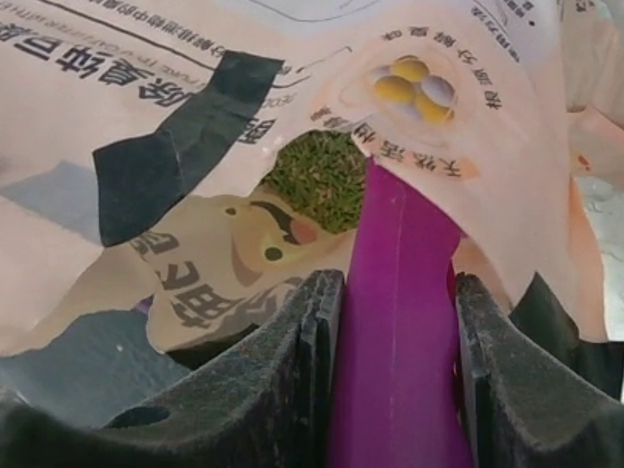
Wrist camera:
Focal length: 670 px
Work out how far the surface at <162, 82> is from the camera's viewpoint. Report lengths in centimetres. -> That's 17.9 centimetres.
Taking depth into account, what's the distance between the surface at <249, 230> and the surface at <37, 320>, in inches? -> It's about 5.1 inches.
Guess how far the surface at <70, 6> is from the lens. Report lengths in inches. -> Around 7.9 inches.
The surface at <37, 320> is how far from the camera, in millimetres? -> The surface at <37, 320> sits about 127 millimetres away.
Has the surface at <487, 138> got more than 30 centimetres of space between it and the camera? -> No
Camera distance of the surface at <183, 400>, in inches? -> 3.3 inches from the camera.
